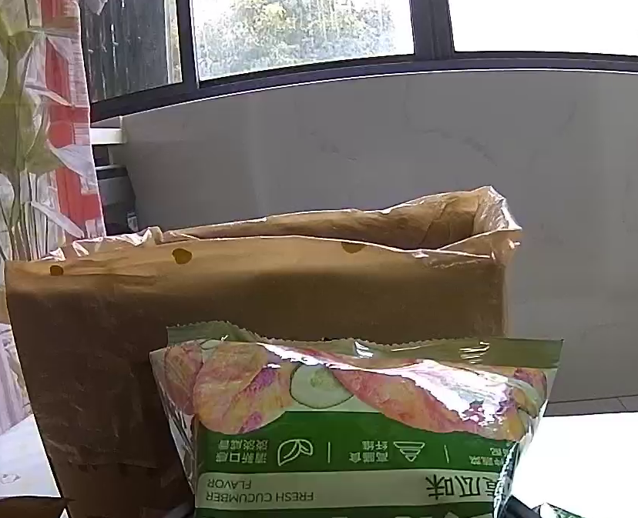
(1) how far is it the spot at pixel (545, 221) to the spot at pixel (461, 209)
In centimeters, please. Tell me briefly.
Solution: Straight line: 120.5 cm.
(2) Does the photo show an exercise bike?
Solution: no
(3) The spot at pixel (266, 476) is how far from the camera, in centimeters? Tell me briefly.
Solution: 10.6 cm from the camera.
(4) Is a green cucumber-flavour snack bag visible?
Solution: yes
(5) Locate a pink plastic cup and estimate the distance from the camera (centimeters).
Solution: I can't see the pink plastic cup here.
